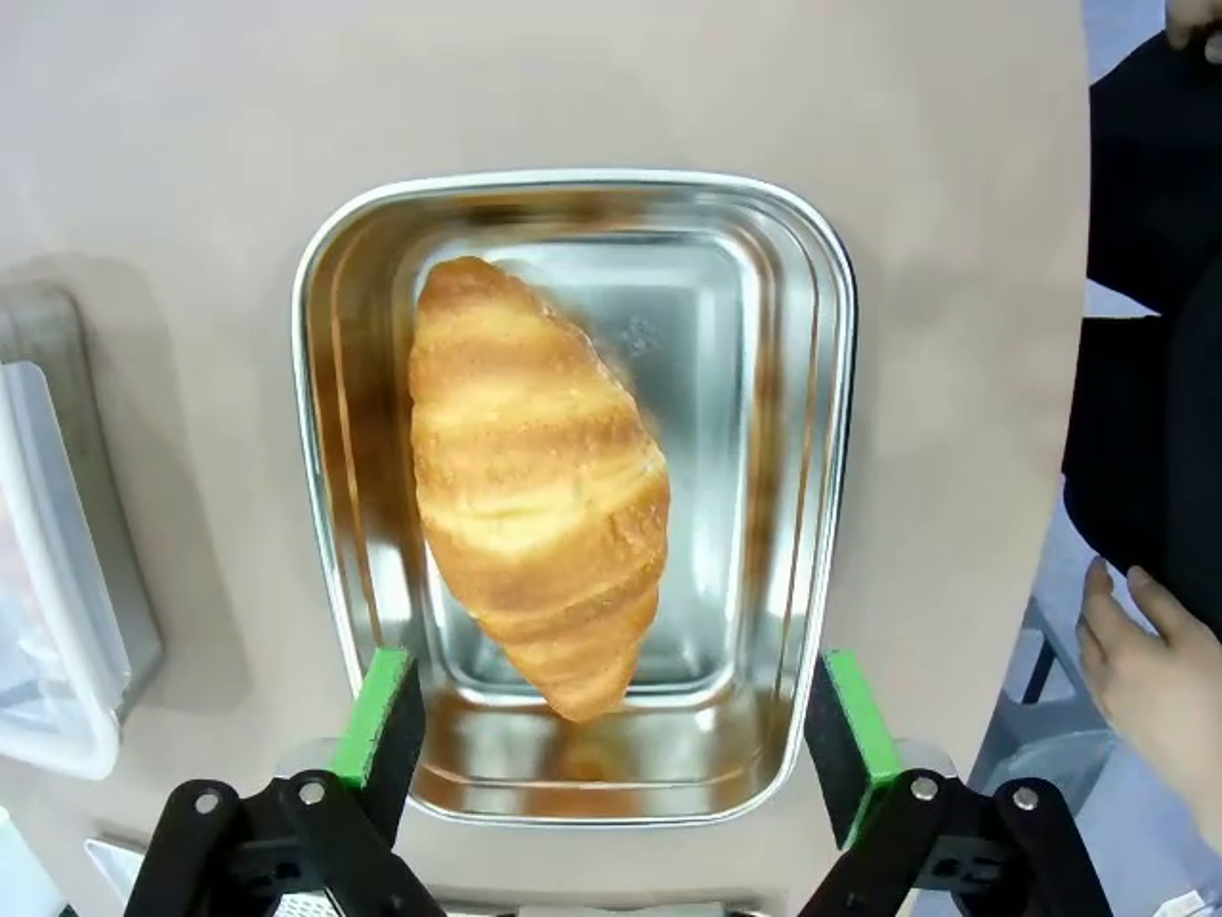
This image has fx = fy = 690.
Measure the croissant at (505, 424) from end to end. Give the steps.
Actual size ≈ 12.9 cm
Edge pixels: (427, 276), (635, 672)
Apparent size = √((635 − 427)² + (672 − 276)²) = 447 px
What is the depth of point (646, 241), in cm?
19.0
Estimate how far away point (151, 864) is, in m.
0.07
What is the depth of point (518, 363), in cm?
16.6
